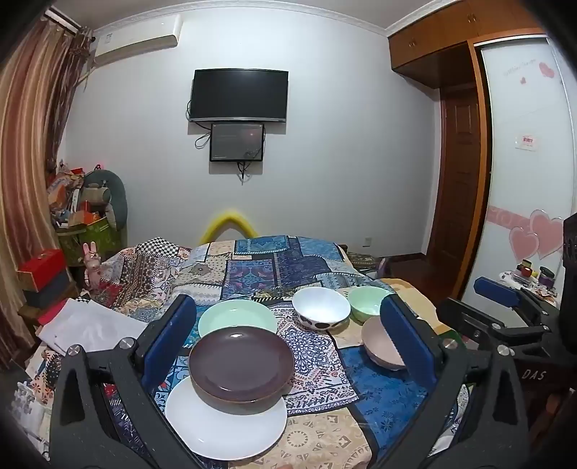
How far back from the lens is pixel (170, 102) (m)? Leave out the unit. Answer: 1.320
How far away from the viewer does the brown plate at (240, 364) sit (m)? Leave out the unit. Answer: 0.347
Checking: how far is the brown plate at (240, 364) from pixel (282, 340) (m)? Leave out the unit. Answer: 0.099
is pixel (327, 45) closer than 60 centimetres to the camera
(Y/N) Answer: N.
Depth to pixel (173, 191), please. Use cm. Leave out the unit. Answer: 153.7
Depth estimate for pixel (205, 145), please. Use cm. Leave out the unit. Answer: 149.9
